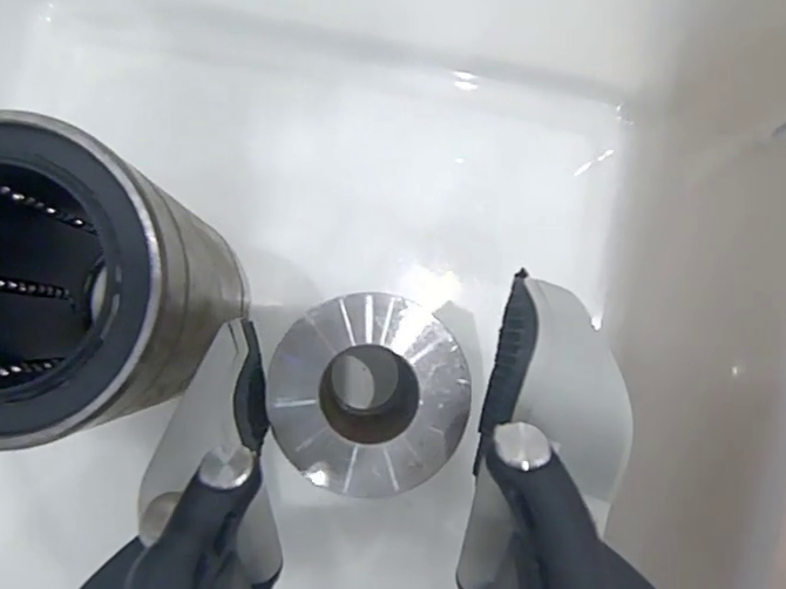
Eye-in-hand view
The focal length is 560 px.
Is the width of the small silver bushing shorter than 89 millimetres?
yes
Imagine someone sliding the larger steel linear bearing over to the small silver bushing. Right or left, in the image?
right
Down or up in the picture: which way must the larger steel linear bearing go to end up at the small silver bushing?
down
